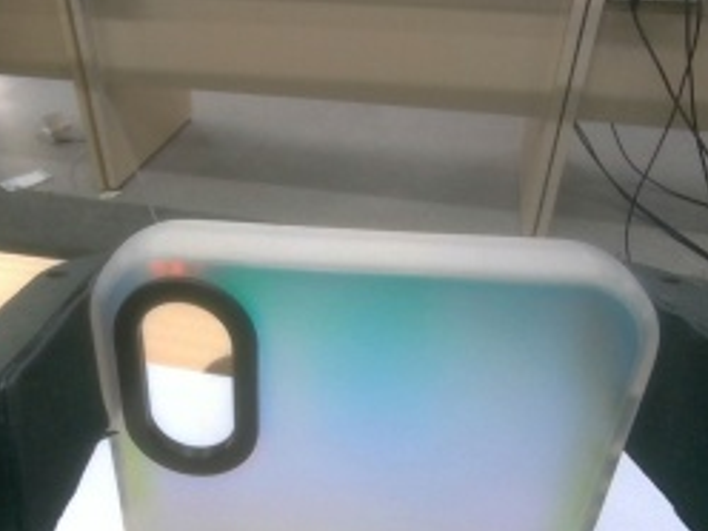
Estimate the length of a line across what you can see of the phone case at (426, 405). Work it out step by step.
Physical size ≈ 7.0 cm
Opposite edges: (107, 405), (635, 405)
Apparent size = 635 - 107 = 528 px
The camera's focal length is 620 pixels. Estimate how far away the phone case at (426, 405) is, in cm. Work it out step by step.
Depth = focal length · physical size / apparent size = 620 · 7.0 / 528 = 8.2 cm
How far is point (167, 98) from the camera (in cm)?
202.1
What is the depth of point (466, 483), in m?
0.09
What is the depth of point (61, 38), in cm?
156.5
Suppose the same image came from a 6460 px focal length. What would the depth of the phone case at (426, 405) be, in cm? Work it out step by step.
Depth = focal length · physical size / apparent size = 6460 · 7.0 / 528 = 85.6 cm
